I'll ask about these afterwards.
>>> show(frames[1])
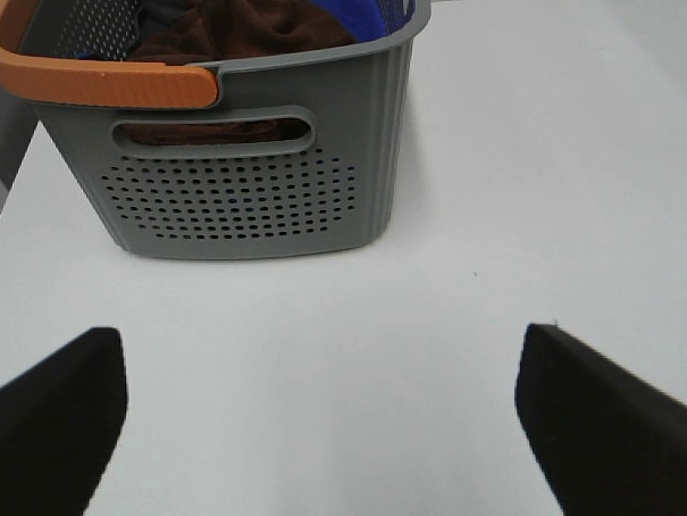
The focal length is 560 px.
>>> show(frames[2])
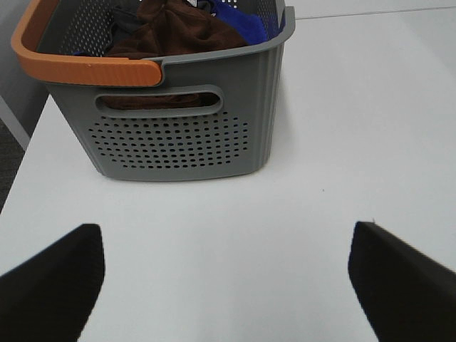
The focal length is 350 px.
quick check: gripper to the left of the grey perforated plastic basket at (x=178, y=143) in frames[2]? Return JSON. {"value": false}
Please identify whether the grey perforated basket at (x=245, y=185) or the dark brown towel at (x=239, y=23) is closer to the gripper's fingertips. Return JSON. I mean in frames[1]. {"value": "grey perforated basket"}
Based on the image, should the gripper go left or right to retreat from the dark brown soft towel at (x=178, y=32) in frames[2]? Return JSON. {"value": "right"}
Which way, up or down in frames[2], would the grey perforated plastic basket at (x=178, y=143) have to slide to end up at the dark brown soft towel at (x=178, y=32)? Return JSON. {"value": "up"}
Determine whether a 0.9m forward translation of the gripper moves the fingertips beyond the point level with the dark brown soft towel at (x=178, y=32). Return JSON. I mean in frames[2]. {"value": true}
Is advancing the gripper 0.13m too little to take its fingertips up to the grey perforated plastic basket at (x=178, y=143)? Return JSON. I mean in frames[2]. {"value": true}
